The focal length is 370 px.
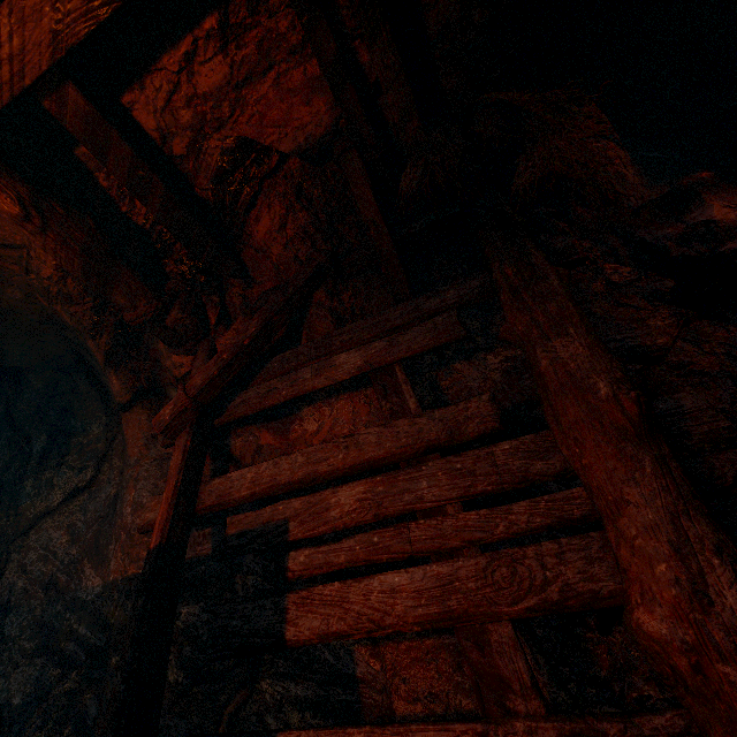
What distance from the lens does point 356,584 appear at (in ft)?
5.95

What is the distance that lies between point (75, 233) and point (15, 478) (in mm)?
3646

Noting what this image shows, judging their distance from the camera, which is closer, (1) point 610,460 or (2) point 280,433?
(1) point 610,460

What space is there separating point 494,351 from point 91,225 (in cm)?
310

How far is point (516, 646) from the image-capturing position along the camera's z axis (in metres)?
1.48

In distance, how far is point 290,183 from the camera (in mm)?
2961

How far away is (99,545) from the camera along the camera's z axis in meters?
3.57

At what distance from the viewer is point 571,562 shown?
150 centimetres

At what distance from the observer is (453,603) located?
1.59 meters

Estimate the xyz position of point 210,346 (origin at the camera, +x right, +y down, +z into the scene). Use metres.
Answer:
(-1.42, -0.20, 3.30)

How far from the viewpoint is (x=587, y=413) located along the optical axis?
5.02 ft

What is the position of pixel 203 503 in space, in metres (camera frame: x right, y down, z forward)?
(-1.14, 0.93, 2.53)

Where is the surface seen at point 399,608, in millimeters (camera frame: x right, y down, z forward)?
(139, 1090, 1673)

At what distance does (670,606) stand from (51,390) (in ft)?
20.4

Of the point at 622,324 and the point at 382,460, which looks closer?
the point at 382,460

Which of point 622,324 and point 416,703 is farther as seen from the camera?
point 622,324

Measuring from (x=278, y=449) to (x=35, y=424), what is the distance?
12.7ft

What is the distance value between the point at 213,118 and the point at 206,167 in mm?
352

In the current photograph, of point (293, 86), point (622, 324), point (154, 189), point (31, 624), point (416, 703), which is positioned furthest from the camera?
point (31, 624)

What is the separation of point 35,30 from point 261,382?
241 centimetres

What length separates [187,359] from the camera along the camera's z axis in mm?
3461

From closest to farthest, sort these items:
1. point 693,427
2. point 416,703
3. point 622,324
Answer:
1. point 693,427
2. point 416,703
3. point 622,324

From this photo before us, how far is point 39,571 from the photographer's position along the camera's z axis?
366 cm
